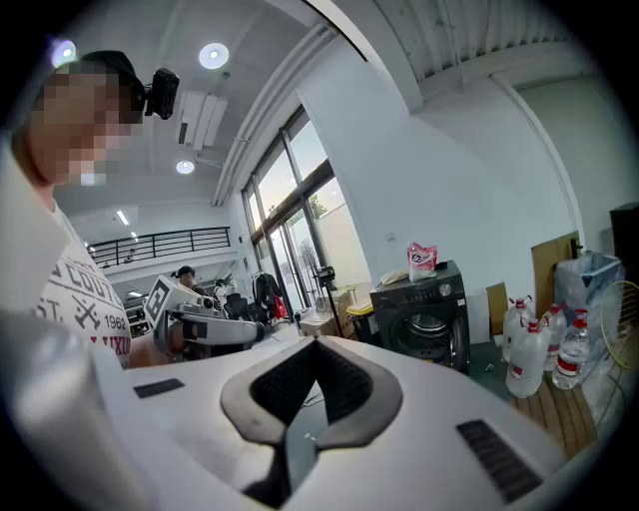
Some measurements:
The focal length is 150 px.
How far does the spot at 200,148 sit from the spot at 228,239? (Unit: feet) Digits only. 9.4
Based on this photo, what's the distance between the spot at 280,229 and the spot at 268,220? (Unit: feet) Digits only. 1.4
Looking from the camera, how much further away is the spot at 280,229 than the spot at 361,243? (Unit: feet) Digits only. 5.1
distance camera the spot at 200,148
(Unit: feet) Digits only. 9.1
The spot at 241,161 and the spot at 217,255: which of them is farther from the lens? spot at 217,255
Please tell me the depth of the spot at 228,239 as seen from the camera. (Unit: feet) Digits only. 14.9
